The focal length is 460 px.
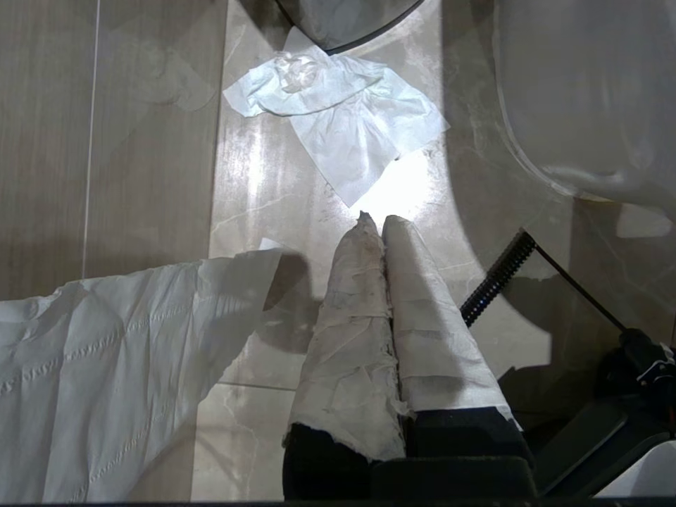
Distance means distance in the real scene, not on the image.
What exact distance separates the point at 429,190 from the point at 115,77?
0.375 meters

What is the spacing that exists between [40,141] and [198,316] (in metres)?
0.131

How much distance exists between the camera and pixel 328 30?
1.684 ft

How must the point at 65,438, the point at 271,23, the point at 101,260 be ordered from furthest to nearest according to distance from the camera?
the point at 271,23 > the point at 101,260 > the point at 65,438

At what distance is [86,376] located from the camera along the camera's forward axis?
5.49 inches

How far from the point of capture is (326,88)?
21.87 inches

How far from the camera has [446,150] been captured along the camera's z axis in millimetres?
572

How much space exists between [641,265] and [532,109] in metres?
0.253

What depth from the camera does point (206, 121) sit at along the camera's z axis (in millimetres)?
530

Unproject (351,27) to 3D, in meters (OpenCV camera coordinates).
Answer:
(0.015, -0.255, 0.519)

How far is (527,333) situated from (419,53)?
37.6 cm

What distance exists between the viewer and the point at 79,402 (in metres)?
0.139

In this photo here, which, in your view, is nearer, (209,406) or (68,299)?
(68,299)

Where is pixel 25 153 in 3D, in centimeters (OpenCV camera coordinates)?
(-16.5, -5.3, 24.1)

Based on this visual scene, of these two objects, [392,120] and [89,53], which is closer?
[89,53]

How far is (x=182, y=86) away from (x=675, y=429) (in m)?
0.510

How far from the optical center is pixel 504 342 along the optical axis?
0.588 metres

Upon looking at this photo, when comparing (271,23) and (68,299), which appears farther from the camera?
(271,23)

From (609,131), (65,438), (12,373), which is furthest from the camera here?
(609,131)

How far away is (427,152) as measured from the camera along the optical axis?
572mm

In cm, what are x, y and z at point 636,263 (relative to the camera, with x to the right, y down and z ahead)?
(37.8, 1.2, 57.9)

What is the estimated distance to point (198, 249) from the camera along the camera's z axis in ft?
1.796

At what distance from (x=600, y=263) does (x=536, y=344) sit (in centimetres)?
13.0
